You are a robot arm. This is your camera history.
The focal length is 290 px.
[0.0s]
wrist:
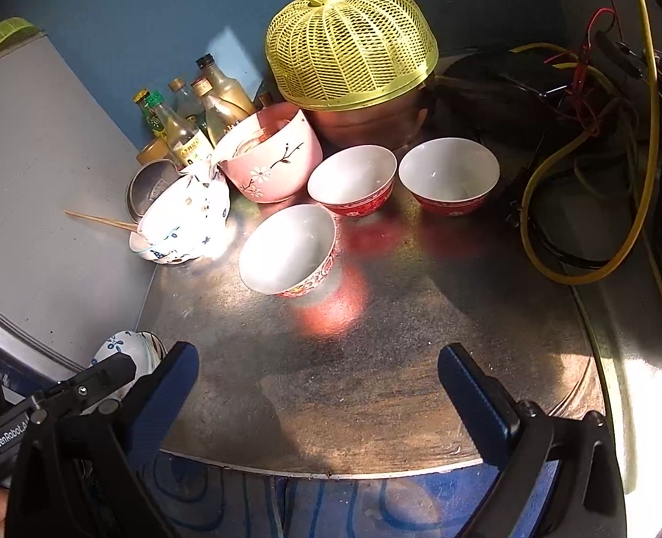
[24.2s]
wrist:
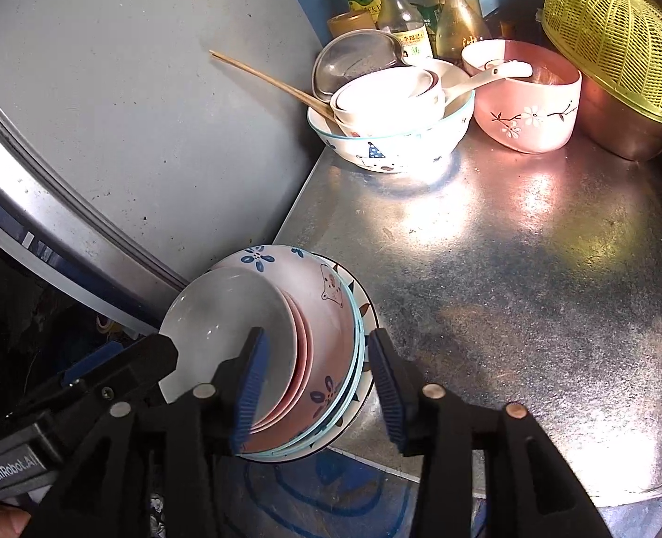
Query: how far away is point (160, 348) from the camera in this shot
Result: Roughly 99 millimetres
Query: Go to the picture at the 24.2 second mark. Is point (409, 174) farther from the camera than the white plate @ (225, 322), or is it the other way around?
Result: Point (409, 174)
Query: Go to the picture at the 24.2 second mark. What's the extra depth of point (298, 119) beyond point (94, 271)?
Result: Roughly 206 millimetres
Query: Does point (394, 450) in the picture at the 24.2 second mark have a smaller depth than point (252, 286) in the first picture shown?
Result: Yes
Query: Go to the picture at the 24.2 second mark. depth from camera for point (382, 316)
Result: Roughly 249 millimetres
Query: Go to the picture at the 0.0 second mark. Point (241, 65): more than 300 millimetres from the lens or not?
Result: Yes
